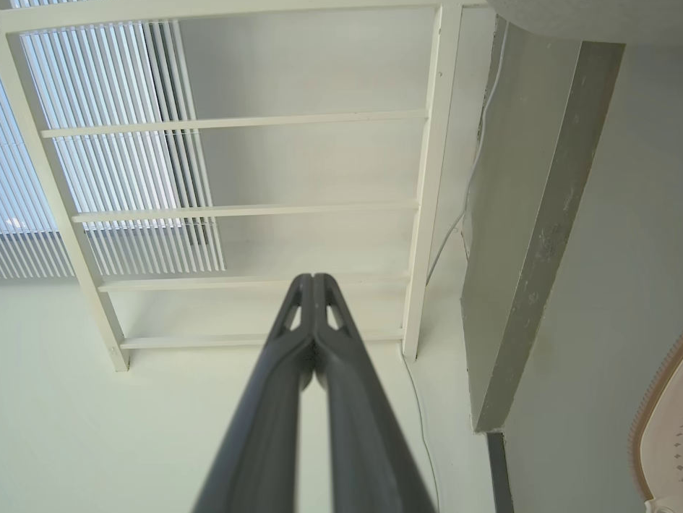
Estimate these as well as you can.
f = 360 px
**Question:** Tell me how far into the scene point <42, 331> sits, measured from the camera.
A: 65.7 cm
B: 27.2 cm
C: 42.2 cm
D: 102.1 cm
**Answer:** D: 102.1 cm

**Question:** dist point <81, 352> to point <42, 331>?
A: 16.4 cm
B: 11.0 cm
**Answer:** A: 16.4 cm

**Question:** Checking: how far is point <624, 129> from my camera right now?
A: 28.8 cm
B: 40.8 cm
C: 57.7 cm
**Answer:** C: 57.7 cm

